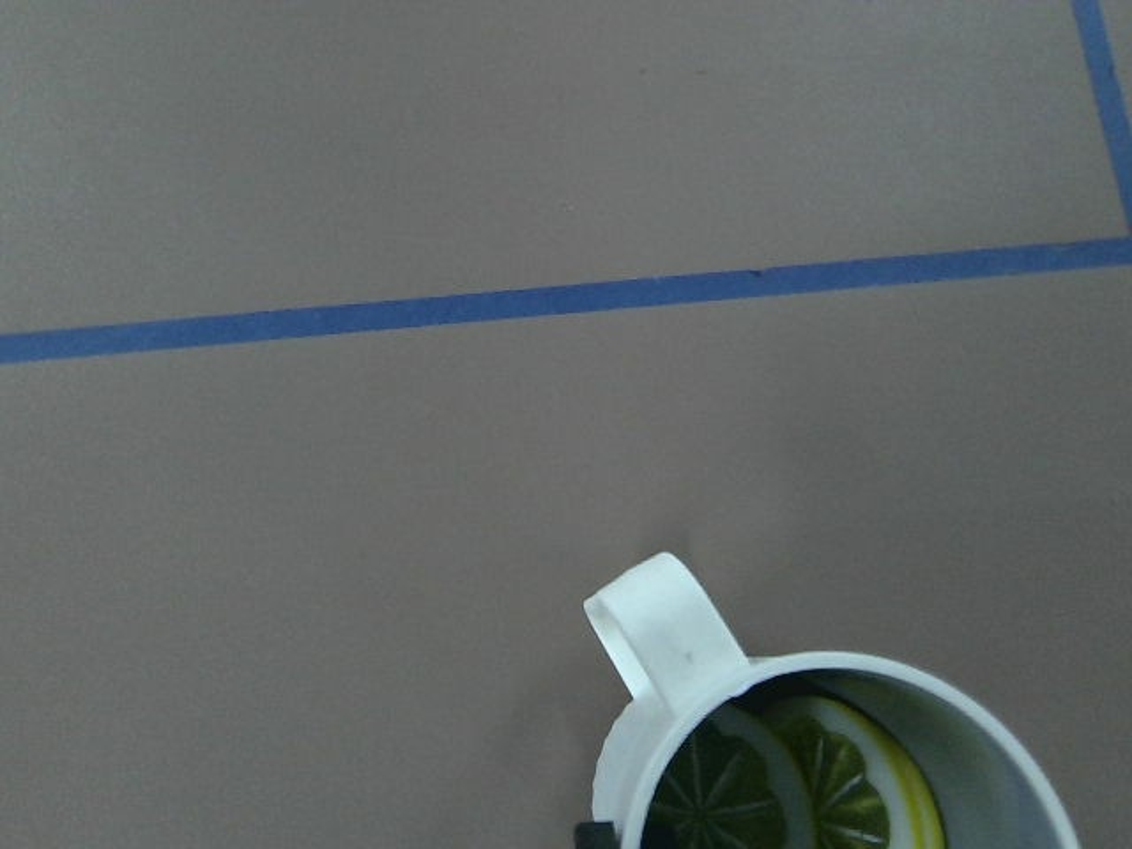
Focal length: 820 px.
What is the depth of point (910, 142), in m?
0.286
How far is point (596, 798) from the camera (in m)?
0.237
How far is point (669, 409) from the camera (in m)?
0.265
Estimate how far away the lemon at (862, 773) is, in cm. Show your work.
Physical span ≈ 2.8 cm
Endpoints: (811, 795), (907, 755)
Span in the image = sqrt((907 - 811)^2 + (795 - 755)^2) = 104 px
Depth = focal length * physical span / span in the image = 820 * 2.8 / 104 = 22.1 cm
